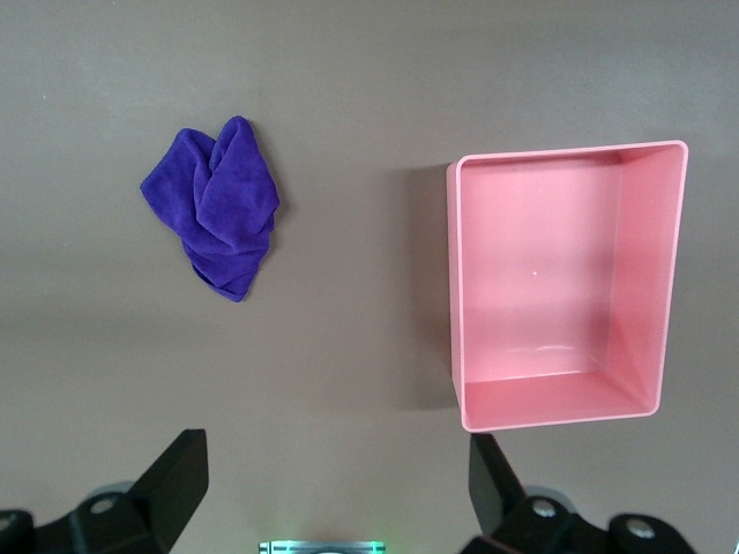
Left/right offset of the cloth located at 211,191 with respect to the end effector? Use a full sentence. I need to move sideways to line up with the cloth located at 211,191, and the move is 0.167m left.
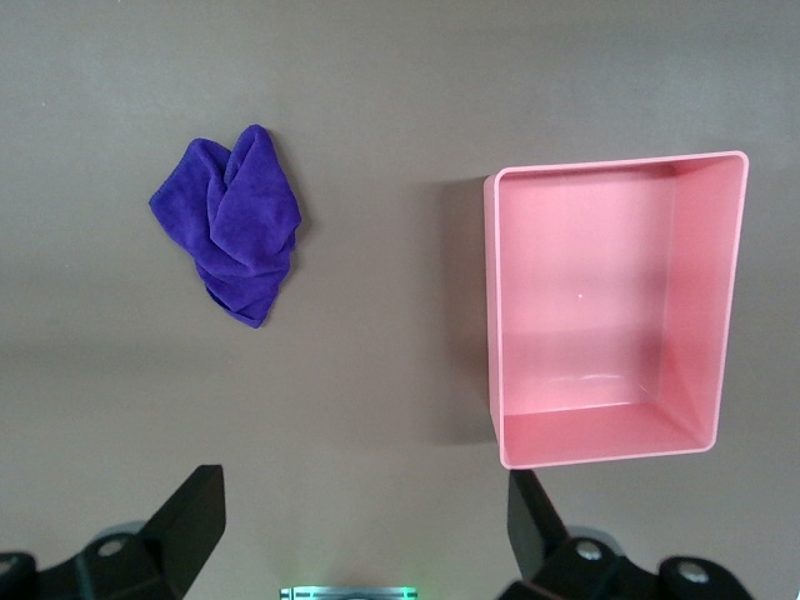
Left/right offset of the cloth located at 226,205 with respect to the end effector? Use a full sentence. I need to move sideways to line up with the cloth located at 226,205, and the move is 0.168m left.
